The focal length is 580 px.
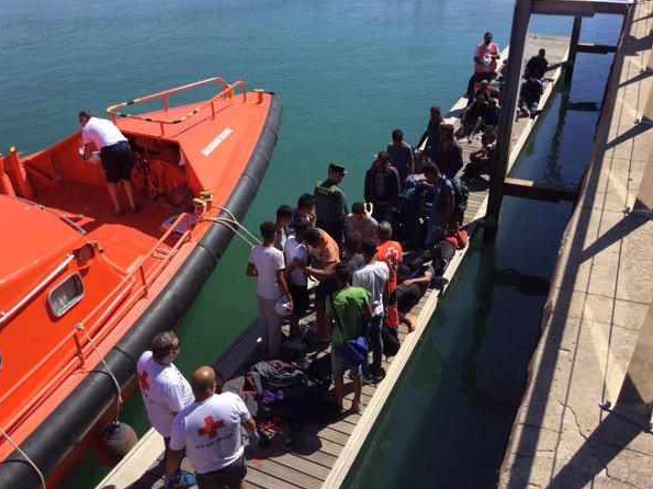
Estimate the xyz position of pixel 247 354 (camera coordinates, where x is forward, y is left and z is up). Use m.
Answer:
(6.35, 0.87, -1.21)

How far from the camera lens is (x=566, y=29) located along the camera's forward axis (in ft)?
85.4

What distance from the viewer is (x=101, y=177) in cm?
899

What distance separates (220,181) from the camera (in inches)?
341

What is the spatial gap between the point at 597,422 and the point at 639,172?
423 centimetres

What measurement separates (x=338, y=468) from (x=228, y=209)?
4.29 meters

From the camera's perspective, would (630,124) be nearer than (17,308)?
No

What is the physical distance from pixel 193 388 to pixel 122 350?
100 inches

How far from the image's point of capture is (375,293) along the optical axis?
206 inches

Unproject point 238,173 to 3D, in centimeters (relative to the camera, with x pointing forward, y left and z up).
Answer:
(903, 137, 110)

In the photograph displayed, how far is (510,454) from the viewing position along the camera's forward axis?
152 inches

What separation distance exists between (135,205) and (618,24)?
27.2 meters

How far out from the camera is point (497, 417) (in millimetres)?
7131

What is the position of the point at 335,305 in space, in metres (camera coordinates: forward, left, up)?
(4.88, -0.07, -0.51)

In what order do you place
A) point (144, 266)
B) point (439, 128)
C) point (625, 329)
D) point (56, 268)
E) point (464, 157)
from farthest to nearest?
point (464, 157) > point (439, 128) > point (144, 266) > point (56, 268) > point (625, 329)

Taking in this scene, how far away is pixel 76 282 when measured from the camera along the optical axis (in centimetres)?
593

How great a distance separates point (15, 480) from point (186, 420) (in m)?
2.08

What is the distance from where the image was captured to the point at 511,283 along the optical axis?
32.1ft

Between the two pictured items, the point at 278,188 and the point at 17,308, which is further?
the point at 278,188

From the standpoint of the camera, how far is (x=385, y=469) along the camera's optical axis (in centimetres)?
641

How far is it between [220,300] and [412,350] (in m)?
3.42

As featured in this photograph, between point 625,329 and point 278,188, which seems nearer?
point 625,329

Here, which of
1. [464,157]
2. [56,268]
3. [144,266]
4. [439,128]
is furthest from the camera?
[464,157]
